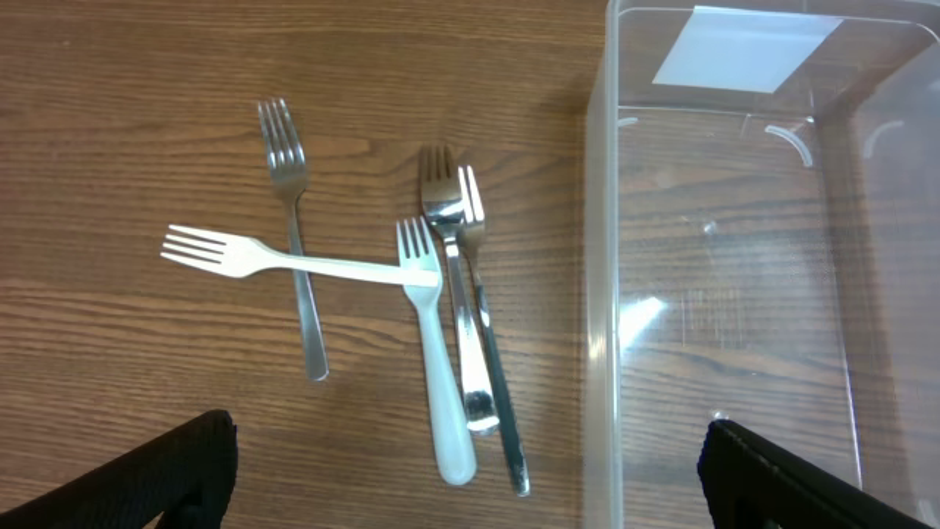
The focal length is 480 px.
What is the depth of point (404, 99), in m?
0.337
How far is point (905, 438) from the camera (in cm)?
28.2
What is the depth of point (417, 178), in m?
0.323
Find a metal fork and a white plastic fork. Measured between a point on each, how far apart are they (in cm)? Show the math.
Metal fork: pixel (442, 200), depth: about 30.8 cm
White plastic fork: pixel (232, 256), depth: about 30.5 cm
Offset across the image: about 13.9 cm
Depth offset = 30.8 - 30.5 = 0.3 cm
Distance = sqrt(offset across the image^2 + depth offset^2) = sqrt(13.9^2 + 0.3^2) = 13.9 cm
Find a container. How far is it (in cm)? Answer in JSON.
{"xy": [761, 144], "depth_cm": 32.9}
